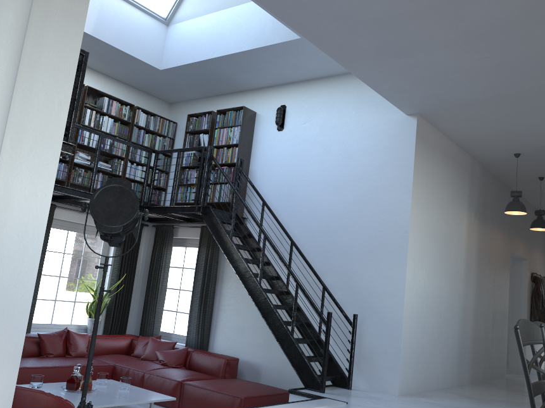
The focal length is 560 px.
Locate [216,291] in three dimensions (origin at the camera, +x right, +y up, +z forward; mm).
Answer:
(-815, -1281, 8236)

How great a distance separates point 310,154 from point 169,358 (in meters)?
3.35

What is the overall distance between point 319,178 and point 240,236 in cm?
131

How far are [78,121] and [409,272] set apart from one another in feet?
16.6

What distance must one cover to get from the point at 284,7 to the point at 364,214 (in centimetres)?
311

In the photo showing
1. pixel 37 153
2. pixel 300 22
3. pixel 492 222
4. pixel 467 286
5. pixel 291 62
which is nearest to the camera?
pixel 37 153

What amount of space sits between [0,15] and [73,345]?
5918 millimetres

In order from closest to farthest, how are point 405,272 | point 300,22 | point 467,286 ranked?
point 300,22
point 405,272
point 467,286

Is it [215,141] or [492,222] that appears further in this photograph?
[492,222]

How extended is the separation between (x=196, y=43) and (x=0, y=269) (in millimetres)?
5679

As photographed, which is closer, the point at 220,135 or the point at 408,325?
the point at 408,325

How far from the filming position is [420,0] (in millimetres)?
4309

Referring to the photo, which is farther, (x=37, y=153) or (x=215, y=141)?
(x=215, y=141)

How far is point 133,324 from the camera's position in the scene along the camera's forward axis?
30.0ft

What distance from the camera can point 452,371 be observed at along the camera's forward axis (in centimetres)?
760

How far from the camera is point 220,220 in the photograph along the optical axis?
288 inches

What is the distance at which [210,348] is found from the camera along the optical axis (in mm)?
8092

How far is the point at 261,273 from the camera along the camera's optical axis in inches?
264

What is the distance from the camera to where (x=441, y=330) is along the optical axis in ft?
24.0

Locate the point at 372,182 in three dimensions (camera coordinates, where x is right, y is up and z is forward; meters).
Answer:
(1.25, 0.27, 7.00)

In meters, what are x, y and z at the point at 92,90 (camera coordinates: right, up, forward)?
(-2.67, 1.68, 8.35)

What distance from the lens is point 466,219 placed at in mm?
8115

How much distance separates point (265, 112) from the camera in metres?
8.35
